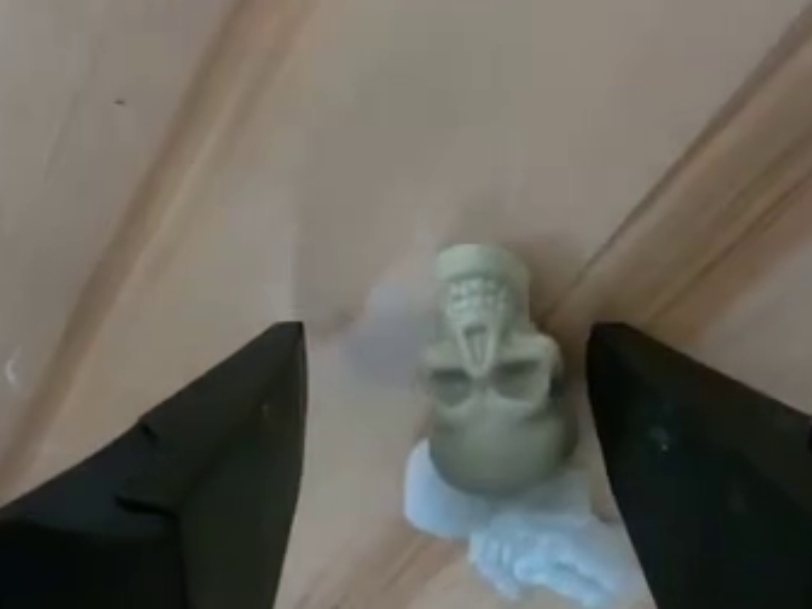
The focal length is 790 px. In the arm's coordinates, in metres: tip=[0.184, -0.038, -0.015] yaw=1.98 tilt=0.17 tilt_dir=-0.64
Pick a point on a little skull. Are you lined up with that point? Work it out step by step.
Little skull: at (489, 375)
Going straight down, the gripper lands at: (453, 358)
Gap right in the image ~ 0.005 m
Gap up in the image ~ 0.002 m
Image right, in the arm's axes = (cos(yaw), sin(yaw)) = (cos(1.98), sin(1.98)) = (-0.398, 0.917)
Image up, in the arm's axes = (-sin(yaw), cos(yaw)) = (-0.917, -0.398)
Move = gap right * image right + gap up * image up = 0.005 * (-0.398, 0.917) + 0.002 * (-0.917, -0.398) = (-0.004, 0.004) m
New position = tip + move = (0.184, -0.038) + (-0.004, 0.004) = (0.180, -0.034) m
Distance to move = sqrt((-0.004)**2 + 0.004**2) = 0.006 m
Lined up (within 0.02 m)? 0.006 < 0.02, so yes
